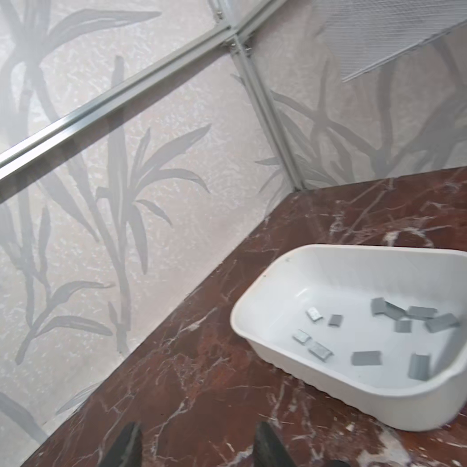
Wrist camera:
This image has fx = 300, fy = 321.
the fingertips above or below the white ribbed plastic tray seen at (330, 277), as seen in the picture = below
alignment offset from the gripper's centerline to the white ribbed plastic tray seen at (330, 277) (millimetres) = 191 right, then 114 down
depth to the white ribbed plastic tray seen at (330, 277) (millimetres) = 419
